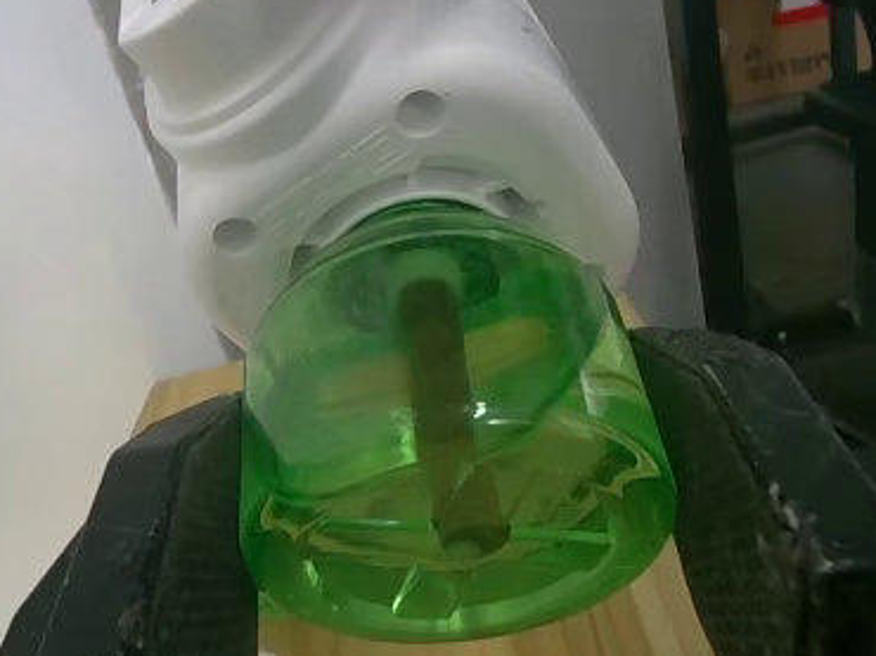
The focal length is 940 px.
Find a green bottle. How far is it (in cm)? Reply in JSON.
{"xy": [455, 467], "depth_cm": 8.5}
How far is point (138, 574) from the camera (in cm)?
6.7
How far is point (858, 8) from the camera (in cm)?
98.0
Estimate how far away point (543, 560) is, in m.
0.094
